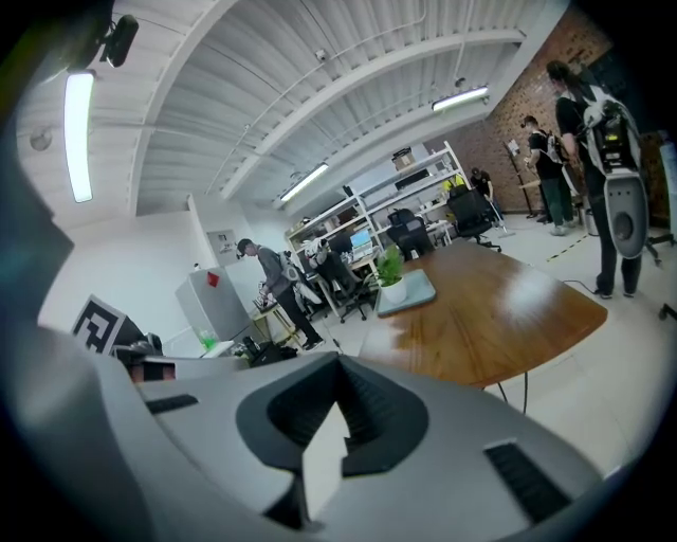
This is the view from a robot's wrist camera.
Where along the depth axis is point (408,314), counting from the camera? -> It's roughly 0.50 m from the lens.
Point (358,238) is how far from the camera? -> Maybe 2.64 m.
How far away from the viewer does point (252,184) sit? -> Close to 2.68 m.
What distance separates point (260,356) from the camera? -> The camera is 1.36 m from point (260,356).
